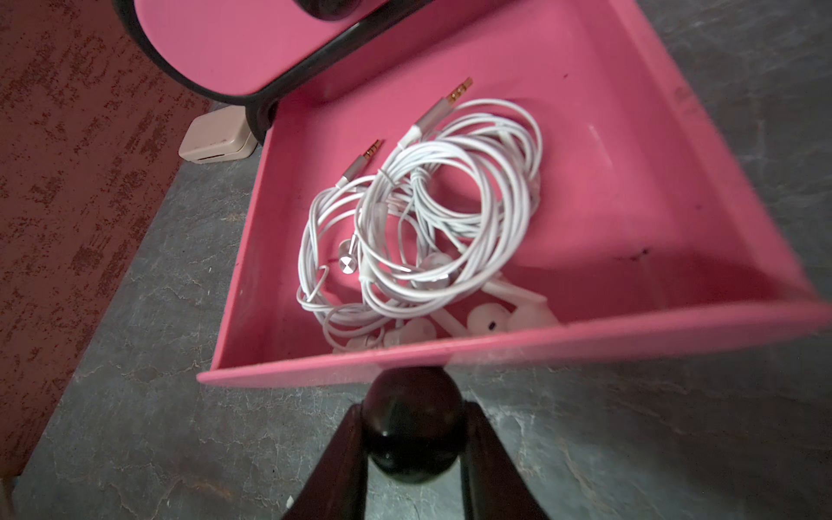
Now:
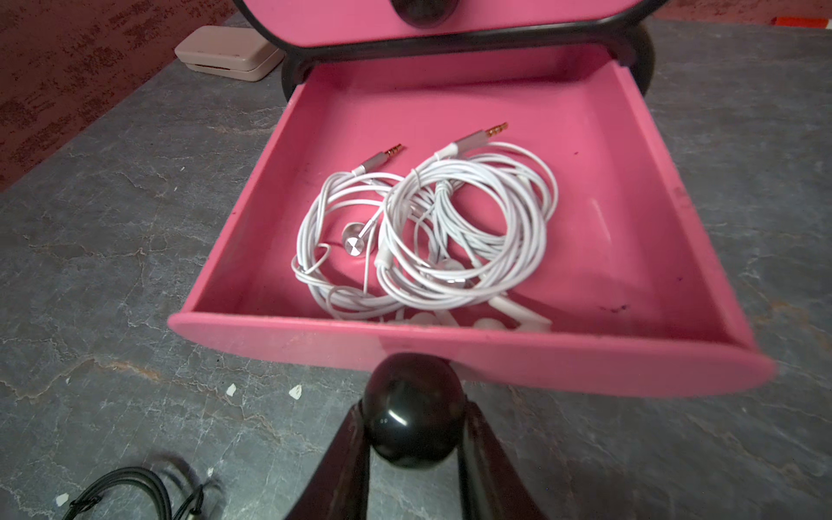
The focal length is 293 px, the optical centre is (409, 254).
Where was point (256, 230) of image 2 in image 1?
moved
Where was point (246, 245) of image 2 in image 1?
moved
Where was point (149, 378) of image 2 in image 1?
[224, 496]
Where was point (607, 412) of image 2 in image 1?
[721, 503]
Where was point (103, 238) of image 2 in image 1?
[167, 356]
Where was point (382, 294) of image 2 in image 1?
moved
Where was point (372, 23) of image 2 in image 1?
moved
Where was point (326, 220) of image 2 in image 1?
moved
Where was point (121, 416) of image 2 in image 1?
out of view
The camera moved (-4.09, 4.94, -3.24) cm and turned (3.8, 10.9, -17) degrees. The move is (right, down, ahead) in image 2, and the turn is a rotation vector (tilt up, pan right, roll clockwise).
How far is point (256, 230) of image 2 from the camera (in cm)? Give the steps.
Match in image 1: it moved, so can't triangulate
Depth by eye: about 13.3 cm
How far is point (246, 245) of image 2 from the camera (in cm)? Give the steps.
Match in image 1: it moved, so can't triangulate
Depth by eye: about 12.8 cm
